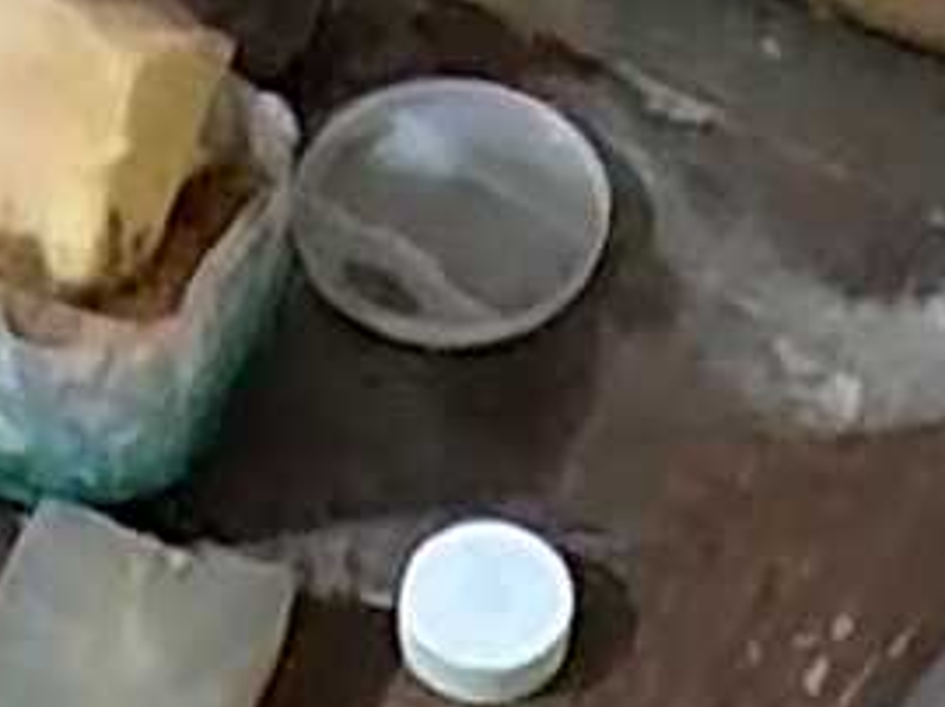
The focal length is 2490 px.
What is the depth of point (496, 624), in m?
0.482
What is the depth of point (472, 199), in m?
0.530
